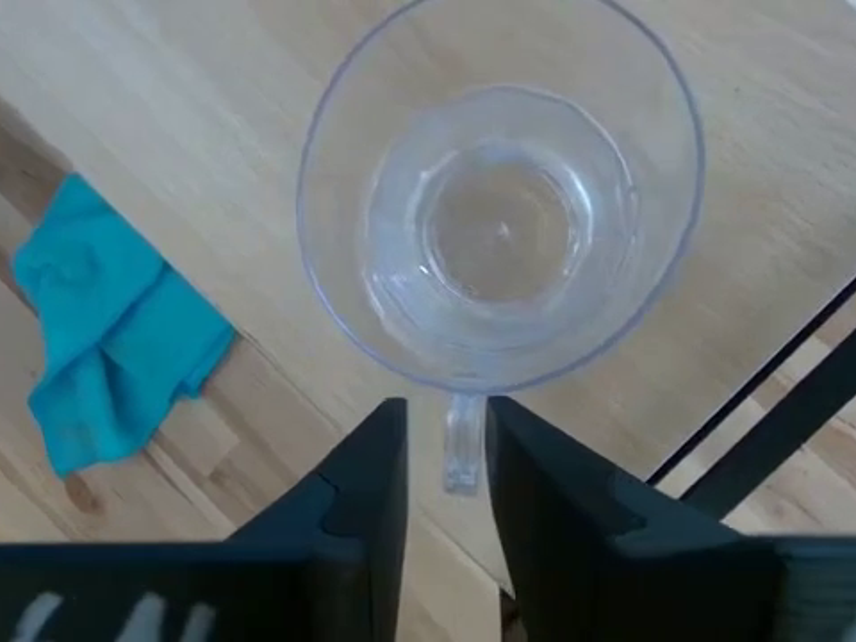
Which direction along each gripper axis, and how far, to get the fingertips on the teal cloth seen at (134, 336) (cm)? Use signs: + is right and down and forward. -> (-17.5, 7.8, 23.7)
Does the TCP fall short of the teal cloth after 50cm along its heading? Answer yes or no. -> No
